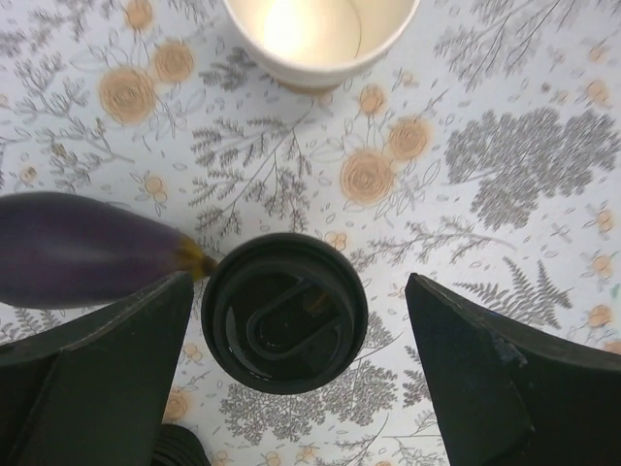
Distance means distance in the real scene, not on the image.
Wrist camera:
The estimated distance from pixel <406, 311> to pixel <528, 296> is ten centimetres.
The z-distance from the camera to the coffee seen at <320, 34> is twenty-six centimetres.
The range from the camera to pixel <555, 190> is twenty-nine centimetres.
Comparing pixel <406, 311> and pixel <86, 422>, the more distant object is pixel <406, 311>.
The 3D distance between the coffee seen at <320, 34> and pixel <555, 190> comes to twenty-one centimetres.
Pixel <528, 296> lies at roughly thirty centimetres from the camera.
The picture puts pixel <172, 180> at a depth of twenty-eight centimetres.
